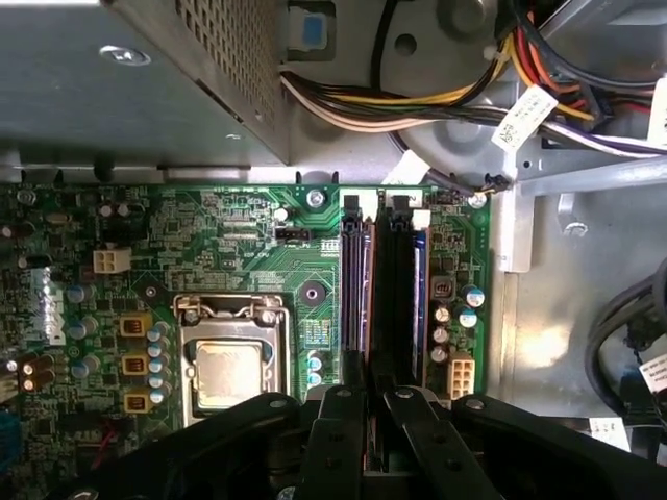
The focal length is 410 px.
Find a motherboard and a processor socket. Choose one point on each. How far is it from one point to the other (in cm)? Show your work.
Motherboard: at (165, 304), depth ≈ 19.1 cm
Processor socket: at (235, 335), depth ≈ 18.8 cm
Gap in the image plane ≈ 3.6 cm
Depth gap = 19.1 − 18.8 = 0.3 cm
Straight-line distance = √(gap in the image plane² + depth gap²) = √(3.6² + 0.3²) = 3.6 cm
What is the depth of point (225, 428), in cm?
9.5
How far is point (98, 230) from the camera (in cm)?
18.8
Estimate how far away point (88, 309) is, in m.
0.192
